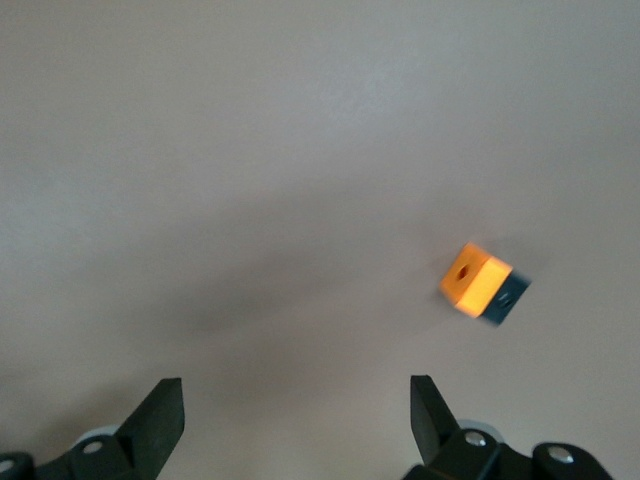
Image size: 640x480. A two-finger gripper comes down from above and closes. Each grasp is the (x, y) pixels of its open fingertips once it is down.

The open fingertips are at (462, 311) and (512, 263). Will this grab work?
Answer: Yes

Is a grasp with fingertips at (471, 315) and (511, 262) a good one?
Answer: Yes

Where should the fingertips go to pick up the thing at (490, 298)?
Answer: [[461, 309], [505, 259]]

